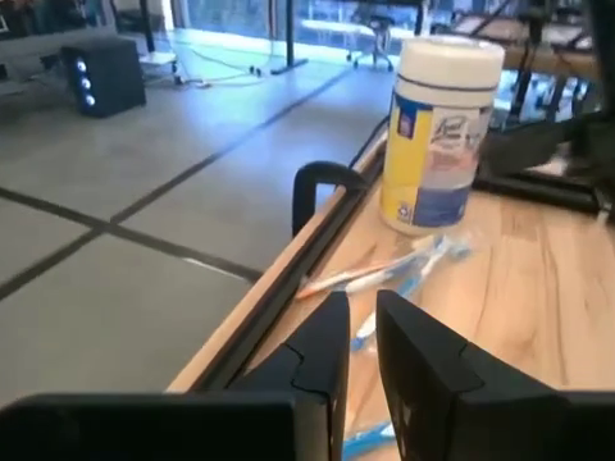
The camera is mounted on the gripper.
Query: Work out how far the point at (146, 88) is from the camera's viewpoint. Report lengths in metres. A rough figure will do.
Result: 4.0
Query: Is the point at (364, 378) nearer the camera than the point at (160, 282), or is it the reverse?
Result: point at (364, 378)
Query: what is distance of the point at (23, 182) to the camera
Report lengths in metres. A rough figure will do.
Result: 2.5
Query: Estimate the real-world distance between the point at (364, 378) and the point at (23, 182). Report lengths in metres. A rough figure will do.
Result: 2.7
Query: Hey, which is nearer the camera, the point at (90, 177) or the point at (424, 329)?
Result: point at (424, 329)
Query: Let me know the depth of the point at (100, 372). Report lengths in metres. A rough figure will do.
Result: 1.4
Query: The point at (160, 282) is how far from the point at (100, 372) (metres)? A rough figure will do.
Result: 0.5
